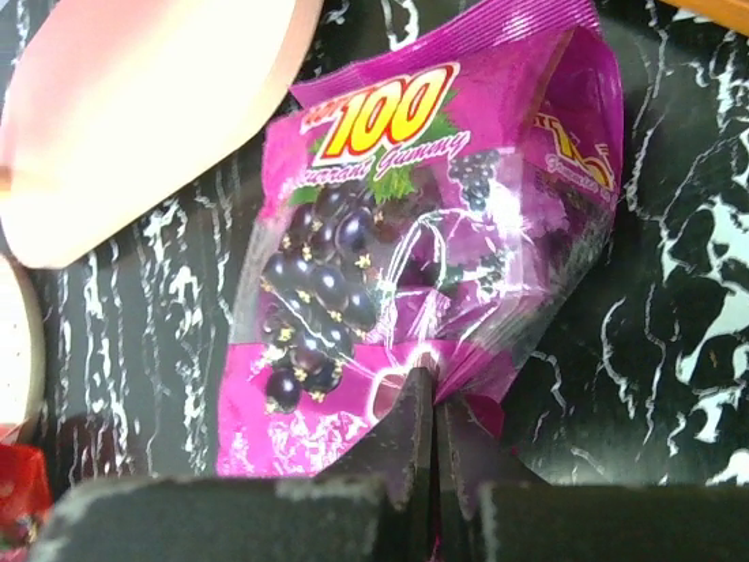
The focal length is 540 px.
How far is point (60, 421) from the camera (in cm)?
44.8
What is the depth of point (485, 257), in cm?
13.4
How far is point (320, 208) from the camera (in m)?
0.16
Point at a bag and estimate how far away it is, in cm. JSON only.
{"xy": [440, 183], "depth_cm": 14.2}
